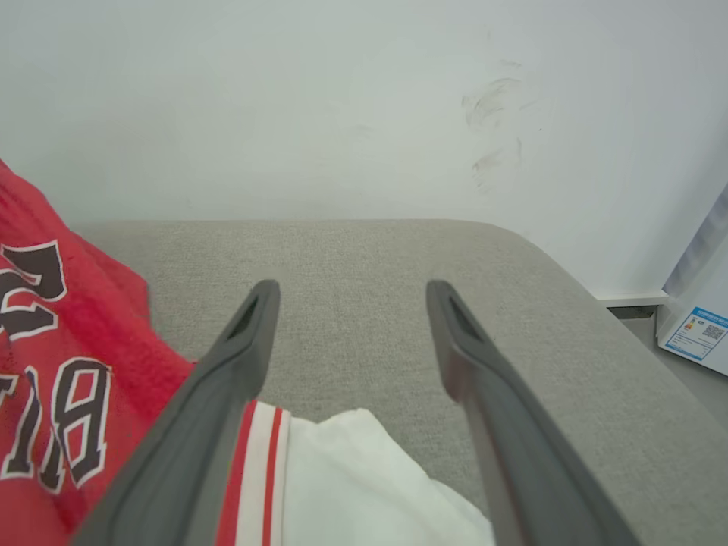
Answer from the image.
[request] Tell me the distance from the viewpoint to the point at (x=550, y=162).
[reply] 63.1 cm
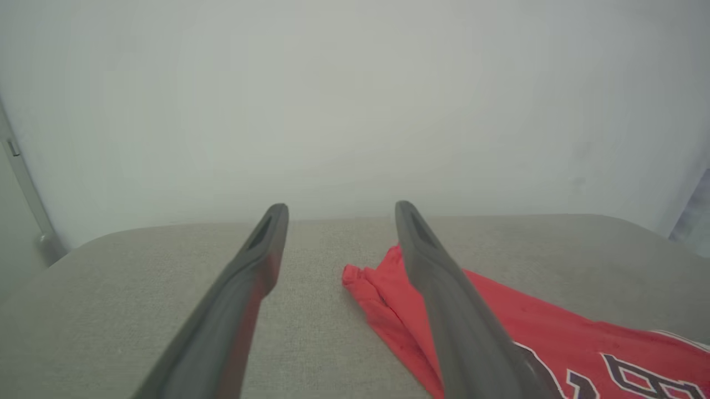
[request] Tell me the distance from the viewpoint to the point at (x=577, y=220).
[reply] 55.6 cm
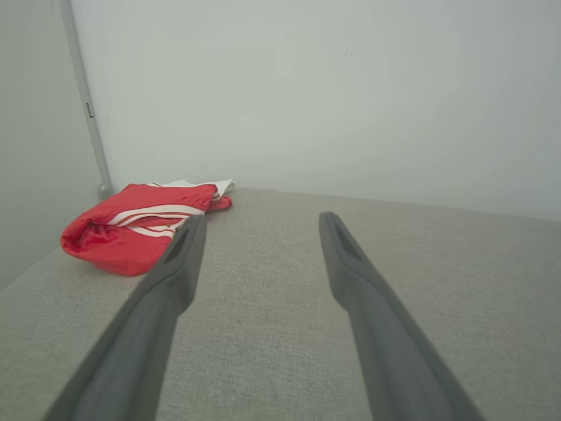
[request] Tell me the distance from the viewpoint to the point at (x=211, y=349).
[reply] 24.4 cm
